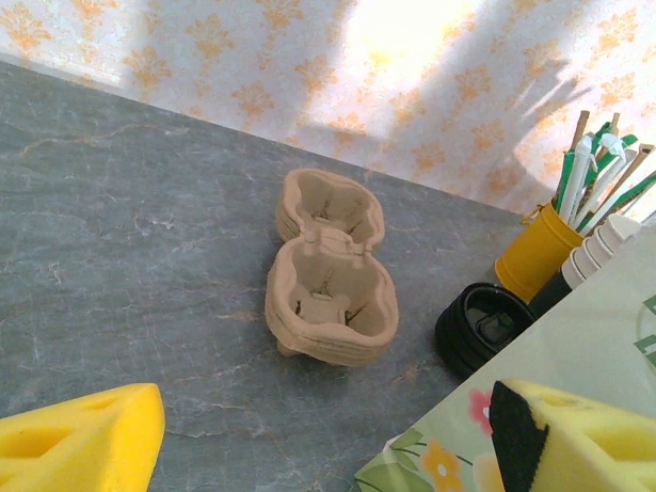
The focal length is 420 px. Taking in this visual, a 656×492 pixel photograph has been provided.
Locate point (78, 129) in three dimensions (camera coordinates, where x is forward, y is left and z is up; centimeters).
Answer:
(46.0, 28.0, 13.0)

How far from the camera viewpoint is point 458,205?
2.199 ft

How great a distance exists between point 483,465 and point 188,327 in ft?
0.784

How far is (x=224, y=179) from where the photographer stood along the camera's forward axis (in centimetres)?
49.5

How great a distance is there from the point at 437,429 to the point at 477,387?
4.2 cm

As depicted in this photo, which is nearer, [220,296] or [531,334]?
[531,334]

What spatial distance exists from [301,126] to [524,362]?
0.506 m

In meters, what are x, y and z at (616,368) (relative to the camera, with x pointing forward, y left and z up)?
(0.153, -0.104, -0.045)

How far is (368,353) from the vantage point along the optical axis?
1.038ft

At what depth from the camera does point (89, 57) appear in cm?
52.6

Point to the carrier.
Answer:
(326, 270)

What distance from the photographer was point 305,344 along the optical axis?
30.4cm

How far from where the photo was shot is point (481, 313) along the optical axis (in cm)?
42.6

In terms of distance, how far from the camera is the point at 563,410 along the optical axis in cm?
7.5

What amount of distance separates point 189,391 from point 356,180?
1.281 feet

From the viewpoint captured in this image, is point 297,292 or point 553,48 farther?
point 553,48

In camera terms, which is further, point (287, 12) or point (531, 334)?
point (287, 12)

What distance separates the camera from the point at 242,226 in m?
0.450
